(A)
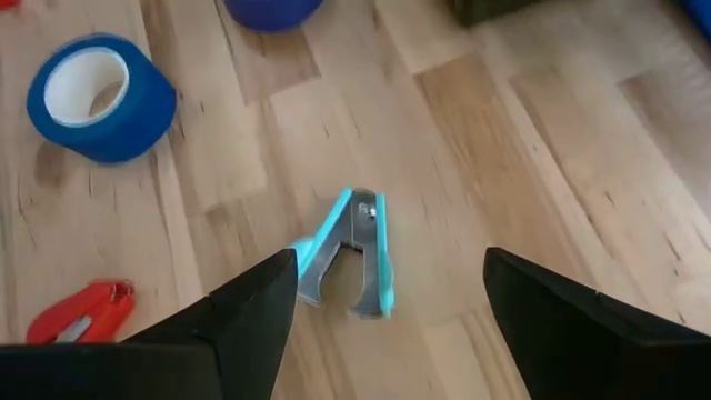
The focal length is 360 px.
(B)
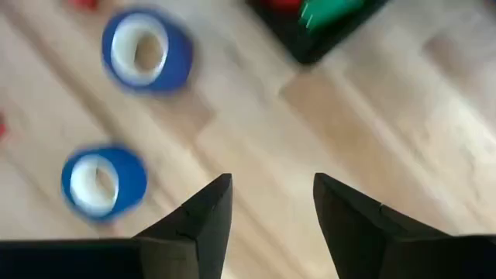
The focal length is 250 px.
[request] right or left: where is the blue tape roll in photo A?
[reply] left
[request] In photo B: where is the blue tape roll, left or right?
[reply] left
